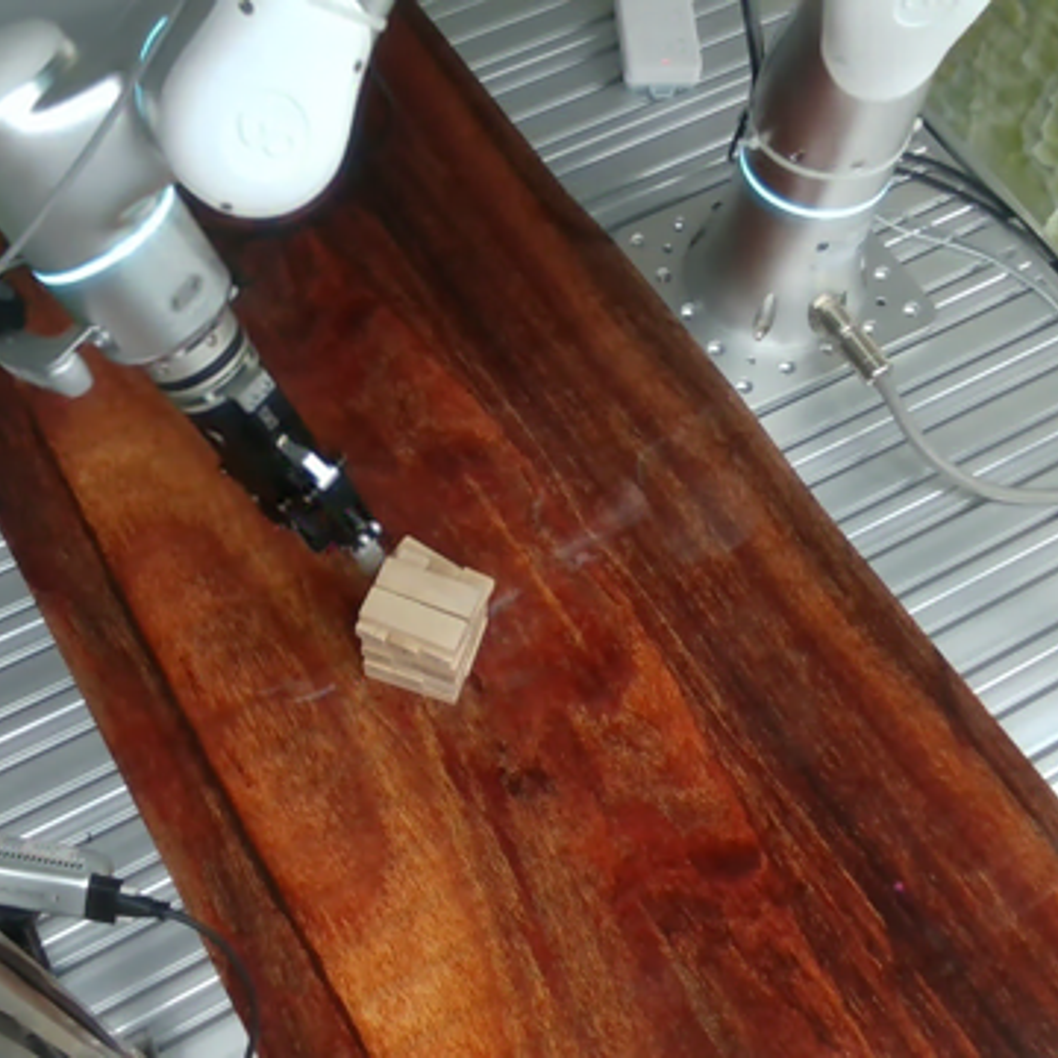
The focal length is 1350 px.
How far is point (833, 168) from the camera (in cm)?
103.1
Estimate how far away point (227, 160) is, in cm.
68.1
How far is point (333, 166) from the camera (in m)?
0.71
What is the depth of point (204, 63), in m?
0.66
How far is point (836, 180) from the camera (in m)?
1.04
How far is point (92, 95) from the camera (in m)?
0.73
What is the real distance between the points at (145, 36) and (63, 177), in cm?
9.5
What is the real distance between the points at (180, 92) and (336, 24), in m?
0.08
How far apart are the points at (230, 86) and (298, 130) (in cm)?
4.0
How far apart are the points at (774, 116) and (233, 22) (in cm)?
51.1
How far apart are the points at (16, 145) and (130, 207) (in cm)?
7.4
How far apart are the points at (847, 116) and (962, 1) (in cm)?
11.3
